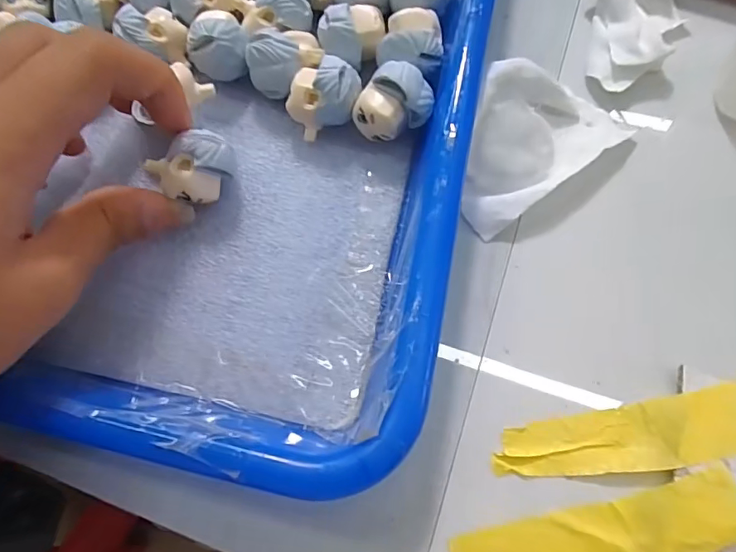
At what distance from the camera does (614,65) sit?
0.633 ft

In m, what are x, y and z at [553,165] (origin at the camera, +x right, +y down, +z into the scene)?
(0.069, -0.041, 0.186)

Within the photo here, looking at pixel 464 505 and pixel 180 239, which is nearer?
pixel 464 505

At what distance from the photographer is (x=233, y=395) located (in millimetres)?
157

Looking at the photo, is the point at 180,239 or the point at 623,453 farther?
the point at 180,239

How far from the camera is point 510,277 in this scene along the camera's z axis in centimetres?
17.5

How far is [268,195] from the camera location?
0.598ft

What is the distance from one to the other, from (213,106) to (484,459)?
0.164 m

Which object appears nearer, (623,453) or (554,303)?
(623,453)

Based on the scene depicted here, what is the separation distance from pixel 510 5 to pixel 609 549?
0.691ft

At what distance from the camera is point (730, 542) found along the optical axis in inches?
5.48

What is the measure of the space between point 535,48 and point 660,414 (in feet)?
0.493

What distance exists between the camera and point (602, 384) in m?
0.160

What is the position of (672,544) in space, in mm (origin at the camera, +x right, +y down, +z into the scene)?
(86, 76, 140)

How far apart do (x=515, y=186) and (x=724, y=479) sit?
0.362 ft

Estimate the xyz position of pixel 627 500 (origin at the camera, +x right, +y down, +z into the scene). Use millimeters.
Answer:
(76, 66, 146)

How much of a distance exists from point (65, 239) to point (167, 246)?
3.6cm

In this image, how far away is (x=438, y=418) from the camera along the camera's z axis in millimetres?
160

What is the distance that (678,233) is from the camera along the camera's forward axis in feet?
0.593

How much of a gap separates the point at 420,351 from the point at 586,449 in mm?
63

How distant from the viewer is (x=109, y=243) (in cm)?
15.5
